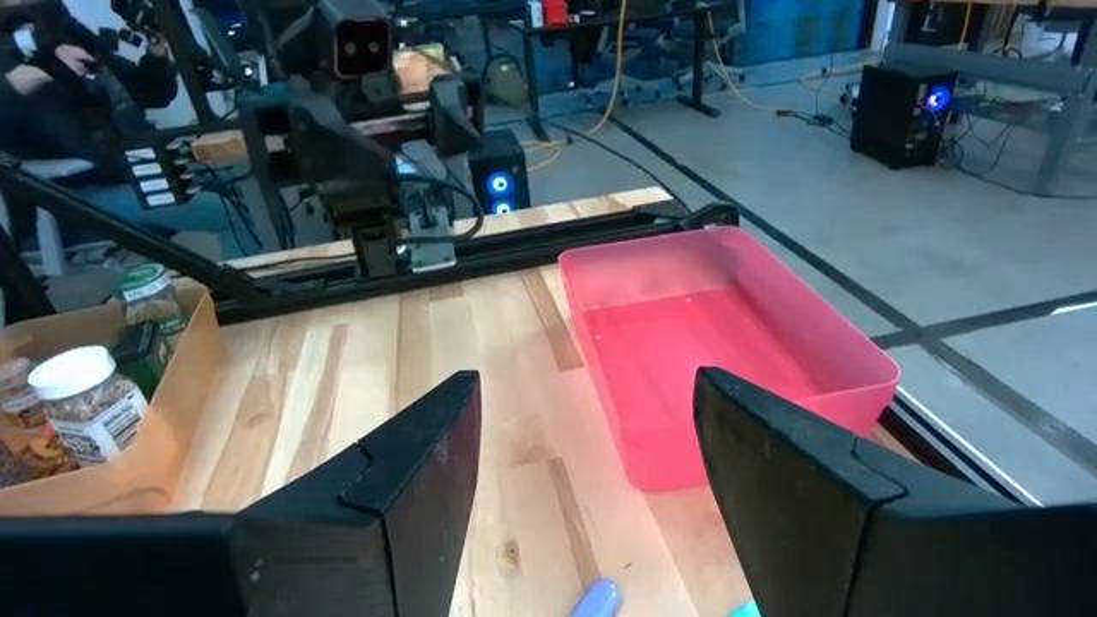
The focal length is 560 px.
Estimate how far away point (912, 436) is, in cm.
41.0
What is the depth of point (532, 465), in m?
0.421
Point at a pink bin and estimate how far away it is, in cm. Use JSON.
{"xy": [688, 300], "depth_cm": 60.3}
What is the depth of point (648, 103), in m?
4.540
